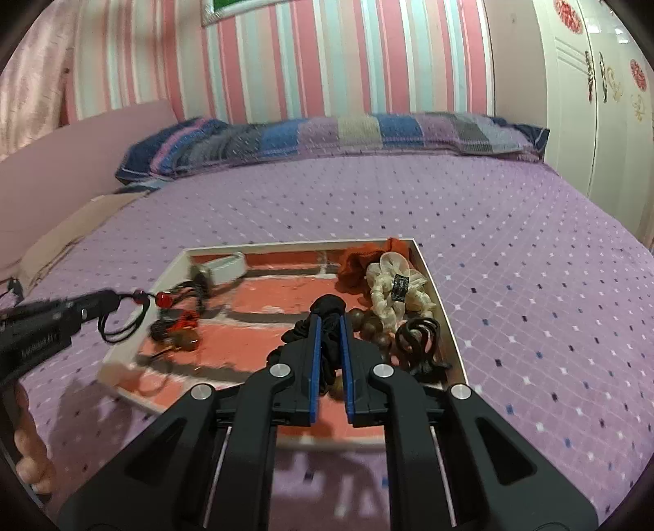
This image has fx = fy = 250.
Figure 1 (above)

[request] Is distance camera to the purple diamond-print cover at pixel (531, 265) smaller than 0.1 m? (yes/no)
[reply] no
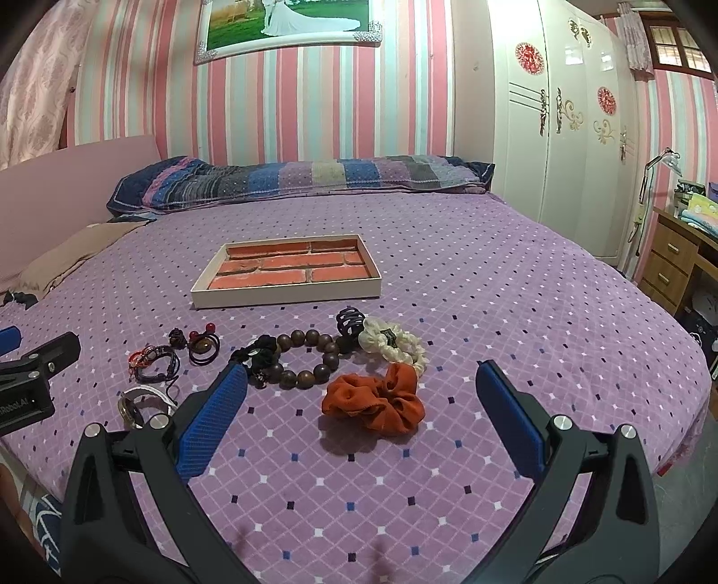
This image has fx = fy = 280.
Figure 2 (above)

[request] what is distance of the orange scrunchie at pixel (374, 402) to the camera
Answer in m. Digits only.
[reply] 0.216
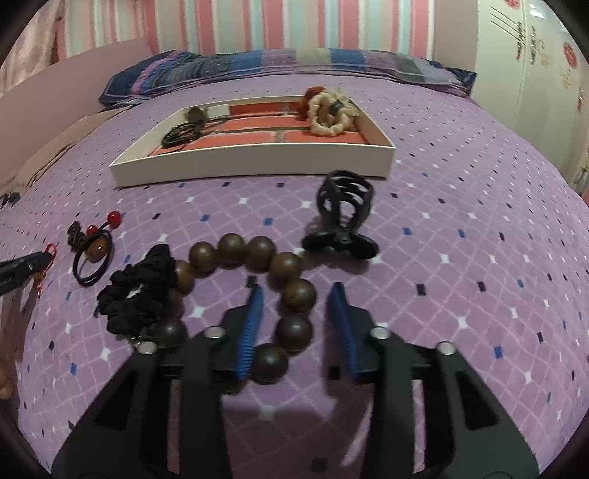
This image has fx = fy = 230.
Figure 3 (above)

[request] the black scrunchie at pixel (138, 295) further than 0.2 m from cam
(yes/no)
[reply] no
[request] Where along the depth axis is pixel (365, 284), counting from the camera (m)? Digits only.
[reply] 0.130
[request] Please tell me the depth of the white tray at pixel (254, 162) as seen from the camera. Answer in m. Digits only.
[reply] 0.210
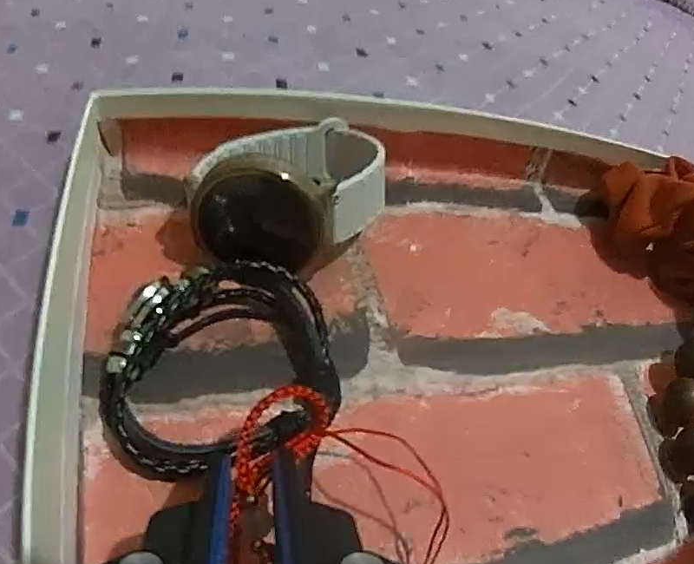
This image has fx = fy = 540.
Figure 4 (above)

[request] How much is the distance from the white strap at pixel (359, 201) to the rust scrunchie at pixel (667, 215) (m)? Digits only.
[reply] 0.153
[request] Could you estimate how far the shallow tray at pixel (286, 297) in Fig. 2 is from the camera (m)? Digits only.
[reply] 0.445
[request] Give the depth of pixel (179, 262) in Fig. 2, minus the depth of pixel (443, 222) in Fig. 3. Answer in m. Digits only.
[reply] 0.460
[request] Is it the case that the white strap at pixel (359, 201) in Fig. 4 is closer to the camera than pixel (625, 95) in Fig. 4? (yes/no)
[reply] yes
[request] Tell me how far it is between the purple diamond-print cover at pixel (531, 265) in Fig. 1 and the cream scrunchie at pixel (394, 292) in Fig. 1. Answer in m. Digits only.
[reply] 0.240
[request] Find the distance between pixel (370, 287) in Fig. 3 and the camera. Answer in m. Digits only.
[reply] 0.128
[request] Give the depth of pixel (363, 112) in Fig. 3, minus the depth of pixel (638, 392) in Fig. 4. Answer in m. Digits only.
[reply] 0.091
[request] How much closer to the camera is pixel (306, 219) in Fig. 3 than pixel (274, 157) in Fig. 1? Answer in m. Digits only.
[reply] 0.769
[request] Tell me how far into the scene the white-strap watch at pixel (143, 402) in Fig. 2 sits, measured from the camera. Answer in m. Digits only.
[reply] 0.246
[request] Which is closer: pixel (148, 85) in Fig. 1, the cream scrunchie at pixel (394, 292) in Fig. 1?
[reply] cream scrunchie at pixel (394, 292) in Fig. 1
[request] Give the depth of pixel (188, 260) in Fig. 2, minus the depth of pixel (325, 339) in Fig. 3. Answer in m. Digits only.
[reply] 0.524
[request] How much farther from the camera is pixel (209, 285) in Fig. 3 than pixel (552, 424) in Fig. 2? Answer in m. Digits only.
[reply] 0.071
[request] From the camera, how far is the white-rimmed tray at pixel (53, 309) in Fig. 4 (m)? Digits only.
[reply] 0.121
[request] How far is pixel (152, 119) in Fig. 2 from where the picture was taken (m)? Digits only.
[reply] 1.448
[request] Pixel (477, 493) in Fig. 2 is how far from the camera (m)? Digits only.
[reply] 0.183
